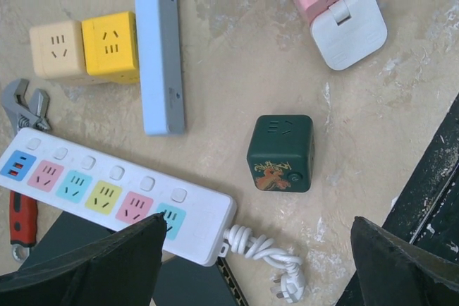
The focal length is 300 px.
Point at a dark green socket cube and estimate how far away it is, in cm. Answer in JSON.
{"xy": [281, 144], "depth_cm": 27.3}
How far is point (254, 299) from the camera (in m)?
0.37
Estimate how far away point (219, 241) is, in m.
0.33
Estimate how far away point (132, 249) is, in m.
0.11
